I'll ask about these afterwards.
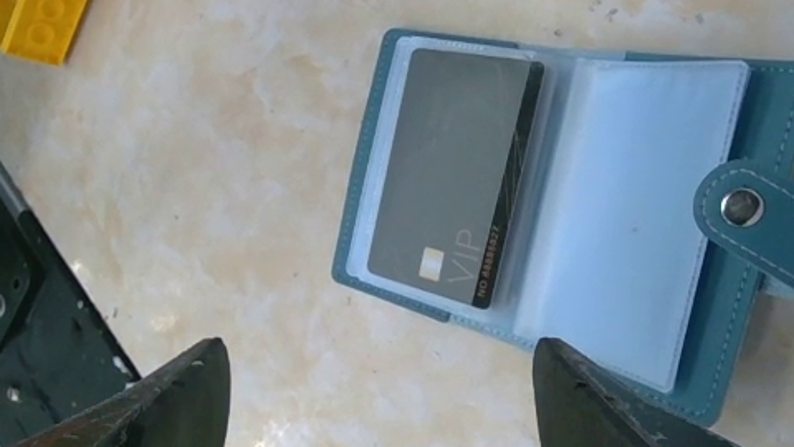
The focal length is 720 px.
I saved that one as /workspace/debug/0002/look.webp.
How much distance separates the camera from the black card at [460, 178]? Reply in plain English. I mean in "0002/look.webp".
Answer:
The depth is 25.3 centimeters.
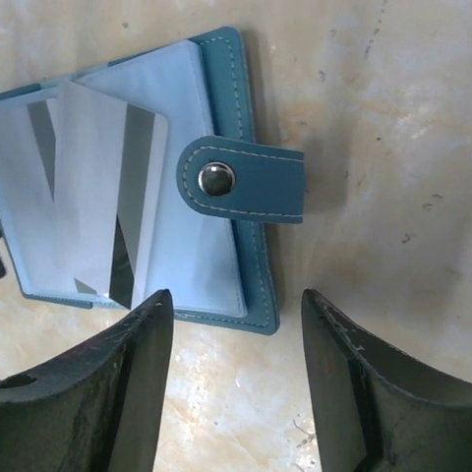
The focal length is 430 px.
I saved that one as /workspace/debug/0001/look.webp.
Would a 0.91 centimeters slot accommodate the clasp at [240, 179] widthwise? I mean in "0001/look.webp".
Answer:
no
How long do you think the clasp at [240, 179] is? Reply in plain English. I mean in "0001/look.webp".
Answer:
It comes to about 3.7 centimeters.
